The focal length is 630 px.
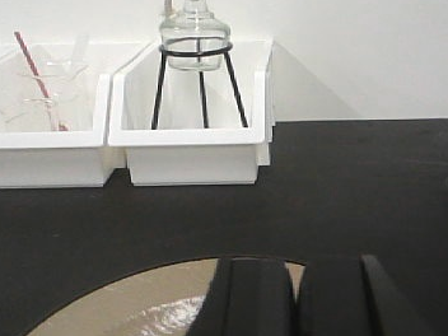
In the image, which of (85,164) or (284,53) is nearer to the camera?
(85,164)

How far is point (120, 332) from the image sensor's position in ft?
1.232

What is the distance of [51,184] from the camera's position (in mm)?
680

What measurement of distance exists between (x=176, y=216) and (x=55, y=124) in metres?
0.248

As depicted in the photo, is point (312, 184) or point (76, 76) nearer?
point (312, 184)

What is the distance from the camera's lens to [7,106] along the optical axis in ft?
2.379

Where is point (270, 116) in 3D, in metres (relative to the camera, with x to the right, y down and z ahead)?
(0.051, -0.057, 0.694)

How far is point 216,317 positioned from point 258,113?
0.530 meters

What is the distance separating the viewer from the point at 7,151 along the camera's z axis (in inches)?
25.63

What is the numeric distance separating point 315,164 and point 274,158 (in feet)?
0.165

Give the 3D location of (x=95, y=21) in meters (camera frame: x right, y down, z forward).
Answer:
(-0.163, -0.187, 0.828)

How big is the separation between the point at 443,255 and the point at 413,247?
0.084ft

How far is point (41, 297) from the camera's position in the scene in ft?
1.618

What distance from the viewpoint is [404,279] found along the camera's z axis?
0.472 meters

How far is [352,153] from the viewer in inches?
28.27

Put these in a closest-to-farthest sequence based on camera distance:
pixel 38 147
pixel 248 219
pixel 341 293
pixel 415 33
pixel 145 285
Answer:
pixel 341 293 → pixel 145 285 → pixel 248 219 → pixel 38 147 → pixel 415 33

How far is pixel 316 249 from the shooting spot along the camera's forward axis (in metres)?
0.525

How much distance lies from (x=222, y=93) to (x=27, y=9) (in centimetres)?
27.4

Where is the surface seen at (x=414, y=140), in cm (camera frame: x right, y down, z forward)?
(22.9, -3.2, 74.3)

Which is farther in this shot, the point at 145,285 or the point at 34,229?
the point at 34,229

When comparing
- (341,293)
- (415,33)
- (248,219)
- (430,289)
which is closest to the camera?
(341,293)

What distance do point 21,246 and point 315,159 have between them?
0.314 m

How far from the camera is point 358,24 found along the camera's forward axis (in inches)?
30.89
